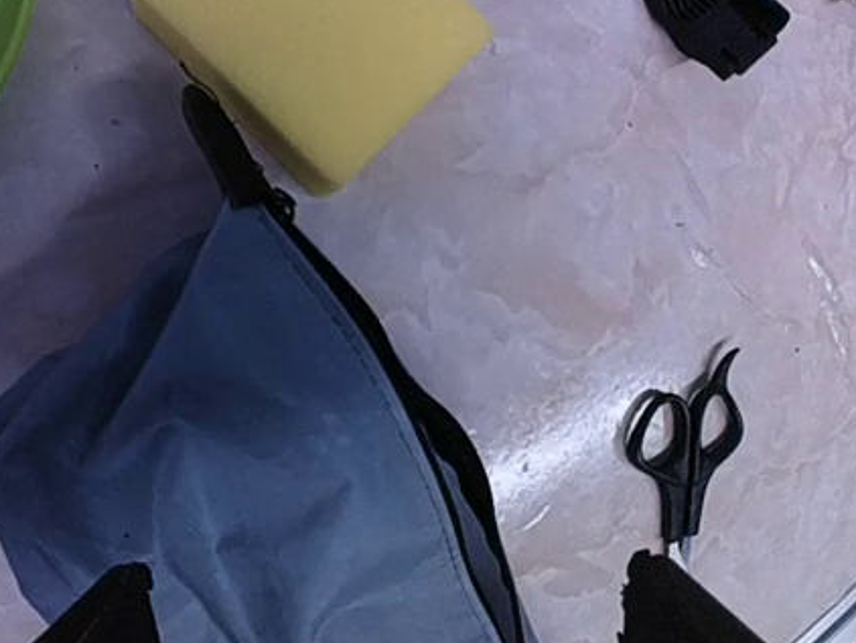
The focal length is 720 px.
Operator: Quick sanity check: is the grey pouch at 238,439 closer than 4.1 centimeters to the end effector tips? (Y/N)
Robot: N
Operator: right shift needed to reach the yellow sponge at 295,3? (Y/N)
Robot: N
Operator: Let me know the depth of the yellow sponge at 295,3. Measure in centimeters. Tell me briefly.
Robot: Measured from the camera, the yellow sponge at 295,3 is 18.9 centimeters away.
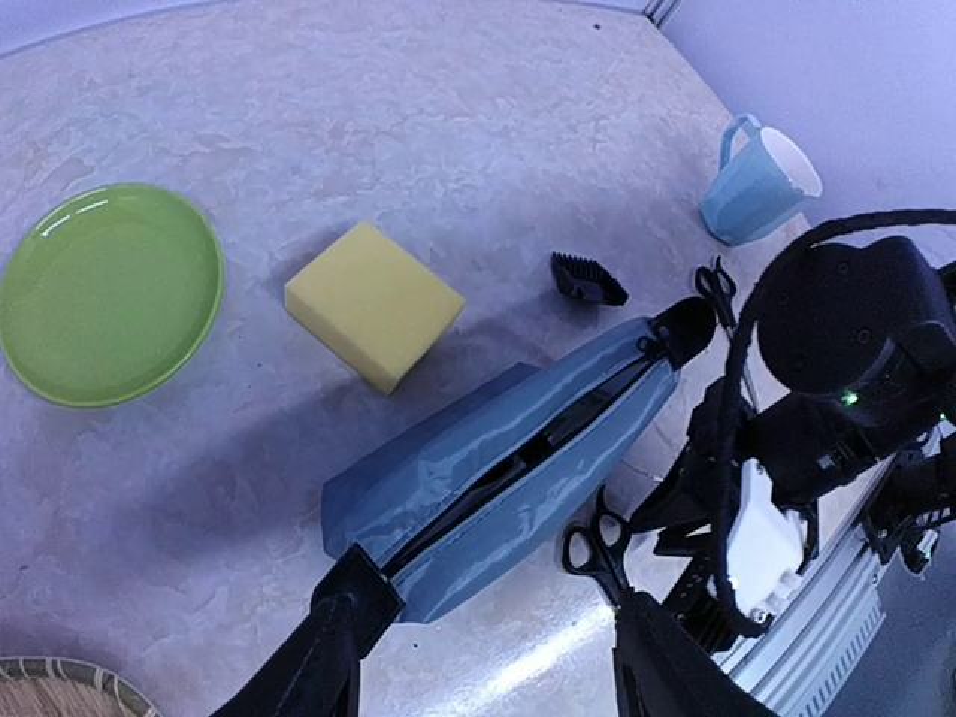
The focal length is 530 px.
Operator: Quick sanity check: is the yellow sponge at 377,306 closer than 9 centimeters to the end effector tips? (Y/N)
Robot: N
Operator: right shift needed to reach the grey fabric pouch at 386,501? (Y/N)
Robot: N
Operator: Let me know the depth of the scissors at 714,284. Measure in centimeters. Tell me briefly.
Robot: Measured from the camera, the scissors at 714,284 is 45.0 centimeters away.
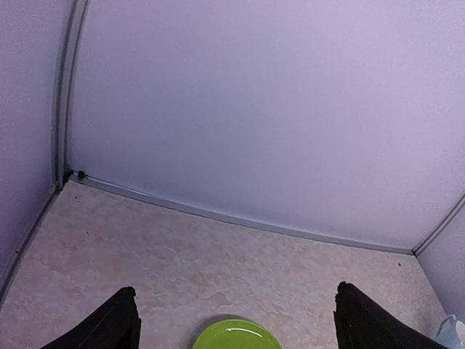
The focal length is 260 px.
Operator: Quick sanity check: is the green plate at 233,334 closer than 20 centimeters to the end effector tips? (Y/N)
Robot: N
